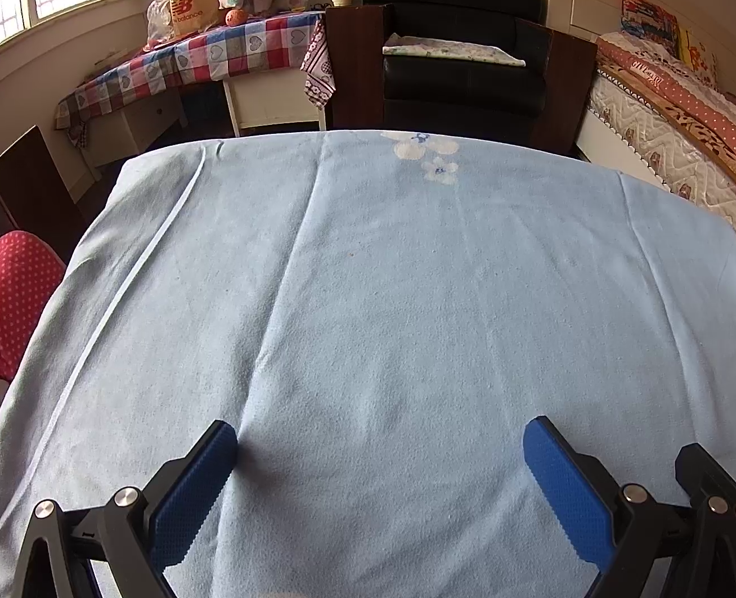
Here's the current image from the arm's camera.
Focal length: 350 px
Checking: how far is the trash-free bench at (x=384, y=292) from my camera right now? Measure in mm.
152 millimeters
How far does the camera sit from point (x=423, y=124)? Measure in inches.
44 inches
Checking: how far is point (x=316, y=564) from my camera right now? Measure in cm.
9 centimeters
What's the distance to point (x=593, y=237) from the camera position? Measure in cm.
17 centimeters
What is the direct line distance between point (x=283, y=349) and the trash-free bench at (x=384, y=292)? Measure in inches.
2 inches
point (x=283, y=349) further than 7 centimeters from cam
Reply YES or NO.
YES
